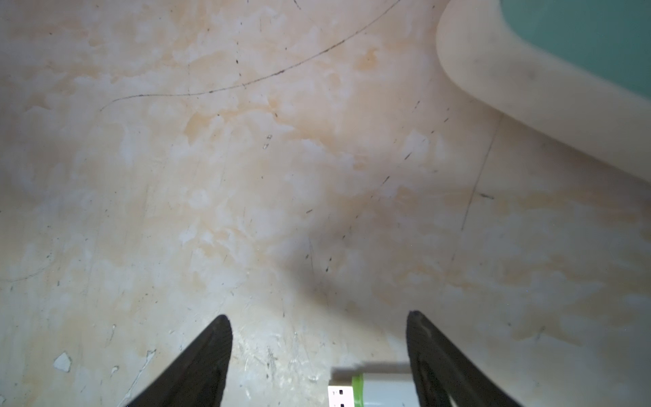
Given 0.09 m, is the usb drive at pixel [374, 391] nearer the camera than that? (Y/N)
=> N
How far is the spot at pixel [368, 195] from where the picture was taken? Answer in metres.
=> It's roughly 0.13 m from the lens.
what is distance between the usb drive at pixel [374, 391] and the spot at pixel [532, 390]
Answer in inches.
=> They're about 3 in apart.
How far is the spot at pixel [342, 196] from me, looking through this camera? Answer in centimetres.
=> Maybe 13 cm.
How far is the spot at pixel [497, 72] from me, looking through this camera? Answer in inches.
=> Estimated at 4 in.
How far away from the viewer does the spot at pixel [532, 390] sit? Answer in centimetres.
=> I'd estimate 11 cm.
